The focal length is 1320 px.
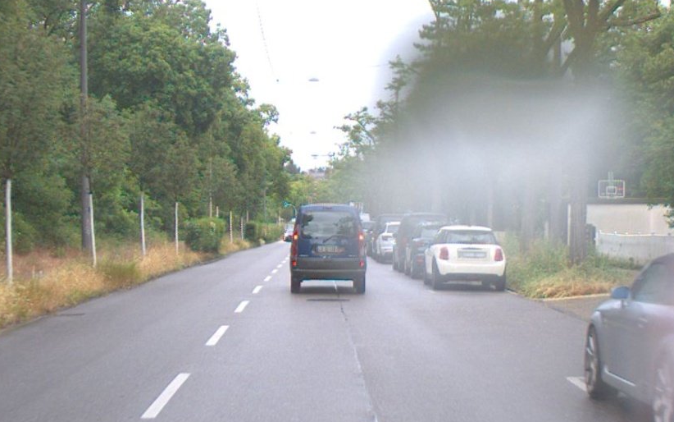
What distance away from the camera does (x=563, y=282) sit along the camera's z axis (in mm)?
27512

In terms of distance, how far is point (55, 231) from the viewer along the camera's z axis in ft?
187

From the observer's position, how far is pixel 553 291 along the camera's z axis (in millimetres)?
27558

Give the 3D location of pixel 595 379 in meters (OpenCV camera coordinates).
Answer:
(2.30, 1.43, 11.72)

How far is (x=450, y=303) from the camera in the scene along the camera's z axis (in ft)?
83.5

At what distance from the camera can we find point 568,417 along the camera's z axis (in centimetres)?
1035

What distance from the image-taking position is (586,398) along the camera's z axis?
11309 millimetres

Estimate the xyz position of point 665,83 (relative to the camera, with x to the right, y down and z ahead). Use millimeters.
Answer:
(14308, -5286, 57438)

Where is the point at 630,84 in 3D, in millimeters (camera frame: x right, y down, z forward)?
(13335, -5481, 59935)

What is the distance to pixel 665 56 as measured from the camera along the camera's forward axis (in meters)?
57.4

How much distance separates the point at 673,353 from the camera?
934 cm

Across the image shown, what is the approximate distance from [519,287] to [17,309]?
499 inches

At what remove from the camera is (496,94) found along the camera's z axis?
4315 cm
